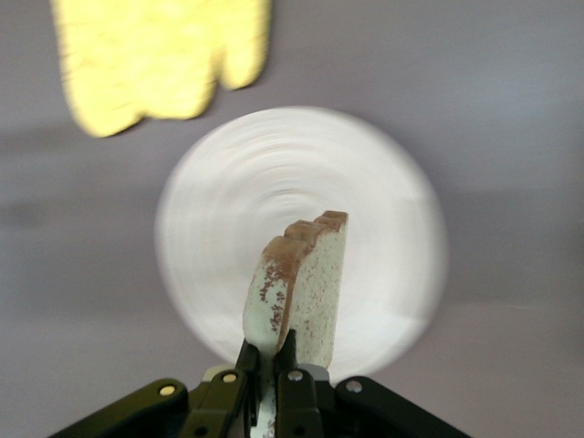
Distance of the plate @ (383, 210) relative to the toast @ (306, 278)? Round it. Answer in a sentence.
My estimate is 0.23 metres.
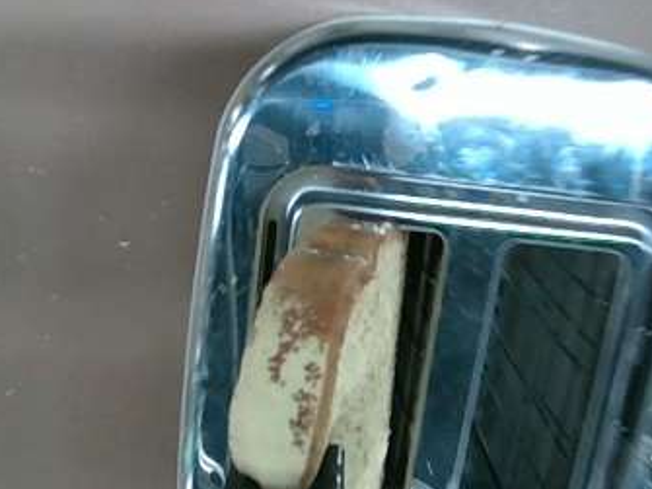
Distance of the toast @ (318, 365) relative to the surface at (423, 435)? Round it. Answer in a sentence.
My estimate is 0.11 metres.
